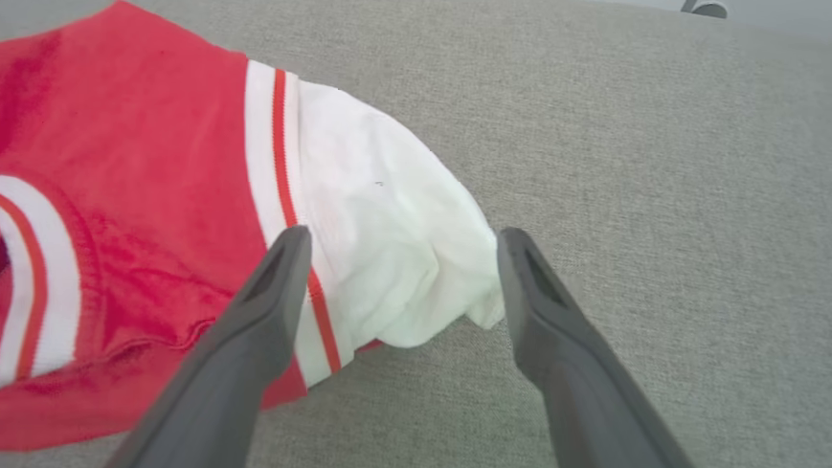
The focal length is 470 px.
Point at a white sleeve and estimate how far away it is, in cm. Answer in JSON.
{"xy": [379, 235], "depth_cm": 14.0}
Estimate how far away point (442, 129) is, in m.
0.244
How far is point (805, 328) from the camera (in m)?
0.191
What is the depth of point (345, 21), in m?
0.308
